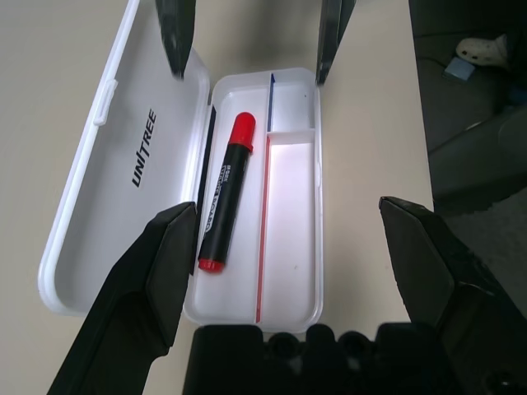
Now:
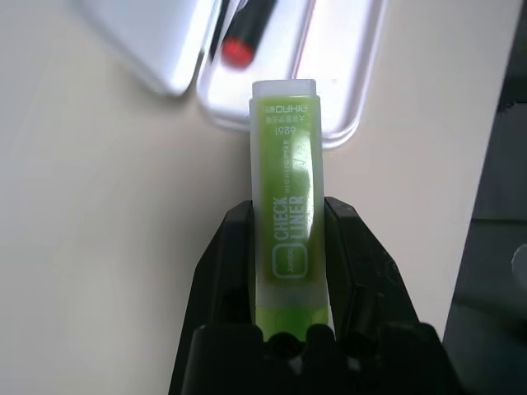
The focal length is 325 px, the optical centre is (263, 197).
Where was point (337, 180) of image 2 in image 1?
hidden
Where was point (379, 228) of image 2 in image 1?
out of view
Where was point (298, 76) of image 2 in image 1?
[264, 272]
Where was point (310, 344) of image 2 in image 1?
on the gripper
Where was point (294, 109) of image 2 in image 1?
hidden
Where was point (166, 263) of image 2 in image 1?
out of view
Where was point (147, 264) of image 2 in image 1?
out of view
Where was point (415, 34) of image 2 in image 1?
[352, 214]
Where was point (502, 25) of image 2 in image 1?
[419, 191]
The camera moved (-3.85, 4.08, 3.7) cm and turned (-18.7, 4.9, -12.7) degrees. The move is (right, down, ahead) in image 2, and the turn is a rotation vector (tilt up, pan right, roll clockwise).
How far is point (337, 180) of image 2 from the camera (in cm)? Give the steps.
Same point in image 1: hidden, so can't triangulate
Depth by eye ≈ 16.7 cm
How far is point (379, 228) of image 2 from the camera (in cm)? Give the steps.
Same point in image 1: out of view, so can't triangulate
Depth by eye ≈ 16.3 cm
